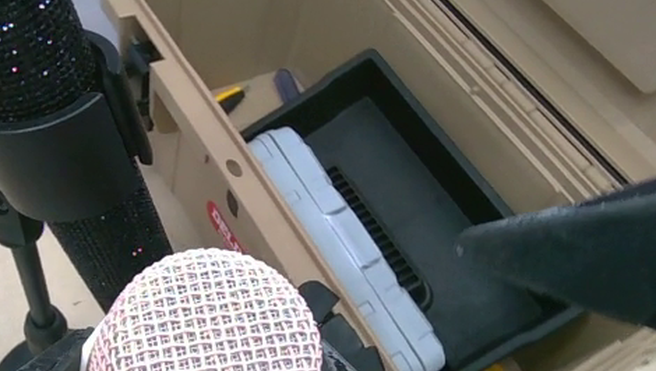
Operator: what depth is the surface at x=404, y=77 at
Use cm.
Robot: 55.0 centimetres.
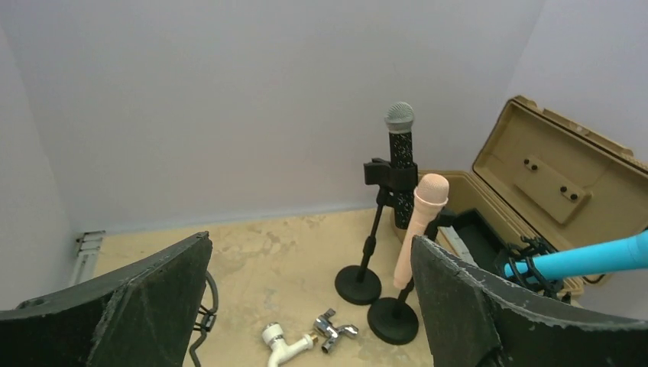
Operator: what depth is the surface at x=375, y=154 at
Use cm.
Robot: 96.9 centimetres.
